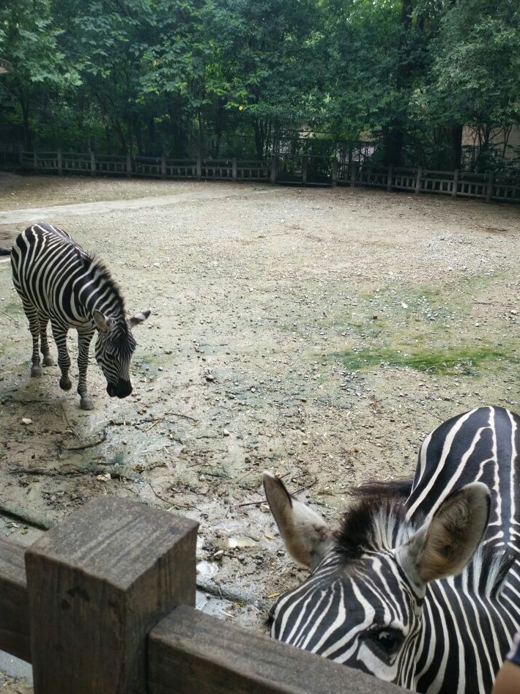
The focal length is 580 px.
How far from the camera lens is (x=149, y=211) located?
15123 mm

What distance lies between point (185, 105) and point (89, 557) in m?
24.2

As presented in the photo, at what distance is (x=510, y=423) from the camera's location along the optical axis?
283 cm

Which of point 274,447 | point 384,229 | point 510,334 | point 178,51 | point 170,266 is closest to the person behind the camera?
point 274,447

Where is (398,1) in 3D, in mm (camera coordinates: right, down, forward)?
(4977, -12362, 20803)

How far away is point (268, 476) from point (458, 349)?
5373mm

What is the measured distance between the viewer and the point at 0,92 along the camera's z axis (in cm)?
2368

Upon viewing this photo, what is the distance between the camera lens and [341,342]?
6686mm

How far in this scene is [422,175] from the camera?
19.3 meters

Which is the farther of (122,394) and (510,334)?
(510,334)

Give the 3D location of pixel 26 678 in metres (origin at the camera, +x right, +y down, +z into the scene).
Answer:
(-1.05, 1.49, 2.59)

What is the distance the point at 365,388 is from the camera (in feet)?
18.2

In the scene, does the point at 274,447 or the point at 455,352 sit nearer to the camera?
the point at 274,447

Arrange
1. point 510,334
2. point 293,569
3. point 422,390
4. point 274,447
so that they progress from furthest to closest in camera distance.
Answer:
point 510,334, point 422,390, point 274,447, point 293,569

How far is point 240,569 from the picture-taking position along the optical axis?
329cm

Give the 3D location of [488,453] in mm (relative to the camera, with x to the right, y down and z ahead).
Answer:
(1058, 492, 2626)

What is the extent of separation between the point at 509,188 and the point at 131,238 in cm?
1200

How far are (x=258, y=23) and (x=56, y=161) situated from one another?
955 centimetres

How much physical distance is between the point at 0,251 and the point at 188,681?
6.28 meters

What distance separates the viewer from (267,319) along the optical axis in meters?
7.36

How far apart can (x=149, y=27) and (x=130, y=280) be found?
17947 mm

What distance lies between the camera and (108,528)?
94 centimetres

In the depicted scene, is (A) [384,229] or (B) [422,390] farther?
(A) [384,229]
